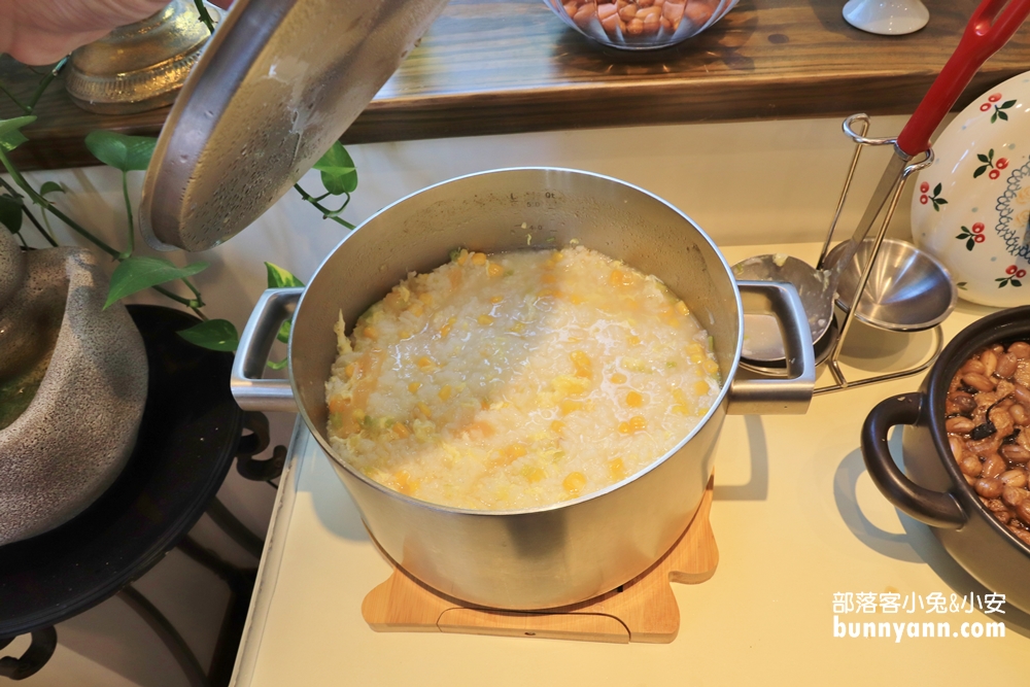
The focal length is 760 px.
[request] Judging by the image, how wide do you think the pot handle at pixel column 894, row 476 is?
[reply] To fit around the pot handle at pixel column 894, row 476, the fingers should spread 5 centimetres.
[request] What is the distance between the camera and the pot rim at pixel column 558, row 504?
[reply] Seen from the camera, the pot rim at pixel column 558, row 504 lies at a depth of 35 centimetres.
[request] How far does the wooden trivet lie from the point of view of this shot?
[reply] The distance from the camera to the wooden trivet comes out to 45 centimetres.
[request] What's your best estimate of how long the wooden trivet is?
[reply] Measured end to end, the wooden trivet is approximately 21 centimetres.
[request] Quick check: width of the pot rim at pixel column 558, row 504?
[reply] For the pot rim at pixel column 558, row 504, the width is 22 centimetres.
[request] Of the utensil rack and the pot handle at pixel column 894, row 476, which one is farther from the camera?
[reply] Ranking the pot handle at pixel column 894, row 476 and the utensil rack by depth, the farther comes out as the utensil rack.
